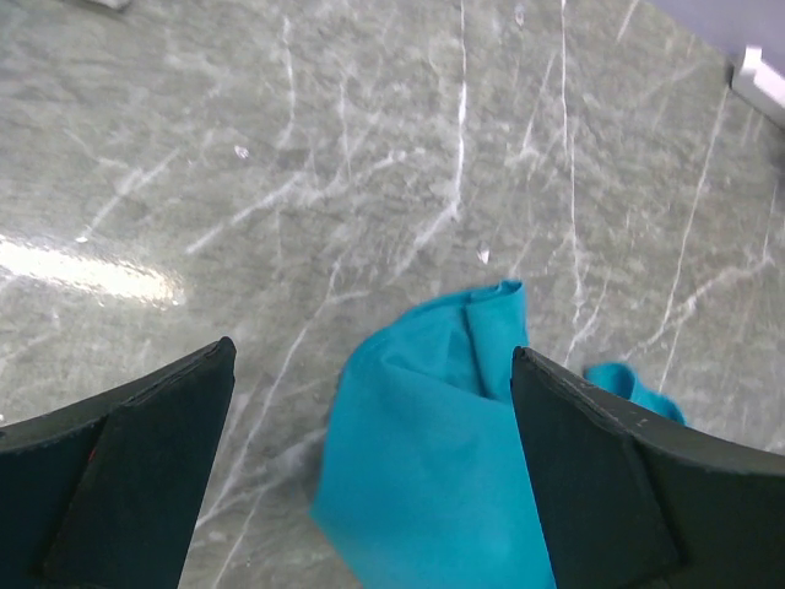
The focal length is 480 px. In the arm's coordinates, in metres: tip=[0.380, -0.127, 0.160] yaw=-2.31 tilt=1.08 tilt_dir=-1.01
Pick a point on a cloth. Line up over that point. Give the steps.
Cloth: at (423, 503)
Spot straight below the gripper: (270, 356)
Error right in the image ≈ 0.080 m
Error up in the image ≈ -0.081 m
Image right, in the arm's axes = (cos(yaw), sin(yaw)) = (cos(-2.31), sin(-2.31)) = (-0.674, -0.739)
Image up, in the arm's axes = (-sin(yaw), cos(yaw)) = (0.739, -0.674)
Move = error right * image right + error up * image up = 0.080 * (-0.674, -0.739) + (-0.081) * (0.739, -0.674) = (-0.114, -0.005) m
Target = tip + move = (0.380, -0.127) + (-0.114, -0.005) = (0.266, -0.132) m
Length of the move = sqrt((-0.114)^2 + (-0.005)^2) = 0.114 m
Lined up before the move (within 0.02 m)? 0.114 >= 0.02, so no
